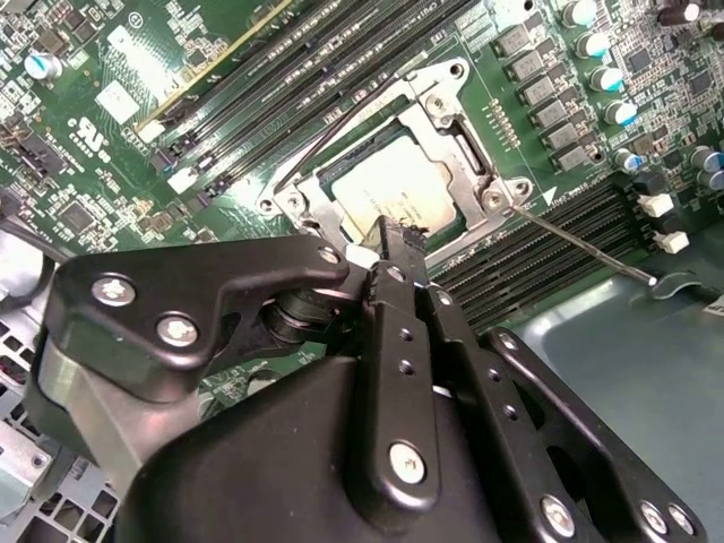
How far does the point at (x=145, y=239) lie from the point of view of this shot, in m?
Roughly 0.203 m from the viewpoint.

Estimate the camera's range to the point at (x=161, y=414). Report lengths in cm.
Close to 6.7 cm.

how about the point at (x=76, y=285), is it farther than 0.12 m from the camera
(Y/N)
N.

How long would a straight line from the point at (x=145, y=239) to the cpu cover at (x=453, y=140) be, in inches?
About 5.6 in, straight-line.

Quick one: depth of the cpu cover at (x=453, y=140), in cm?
Its depth is about 17.4 cm.

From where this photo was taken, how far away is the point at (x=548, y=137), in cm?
Maybe 17.4 cm.

